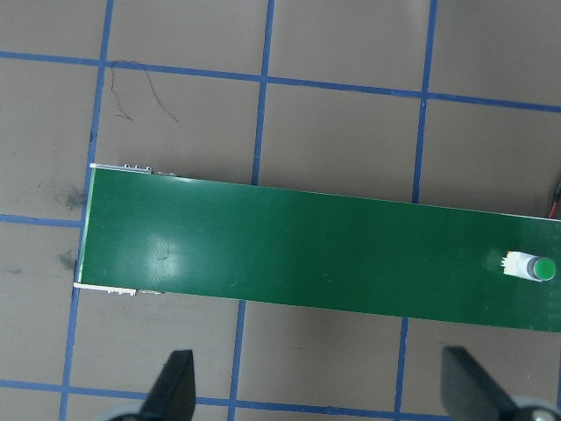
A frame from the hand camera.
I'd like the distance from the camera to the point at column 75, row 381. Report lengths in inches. Around 22.9 in.
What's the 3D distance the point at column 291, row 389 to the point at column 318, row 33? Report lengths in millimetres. Around 532 mm.
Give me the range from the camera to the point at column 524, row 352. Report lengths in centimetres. Around 60.1 cm.
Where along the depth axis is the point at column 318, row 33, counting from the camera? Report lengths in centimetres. Around 61.7 cm.
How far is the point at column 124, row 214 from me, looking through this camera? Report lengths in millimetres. Around 525 mm.
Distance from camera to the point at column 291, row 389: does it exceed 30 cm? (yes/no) Yes.
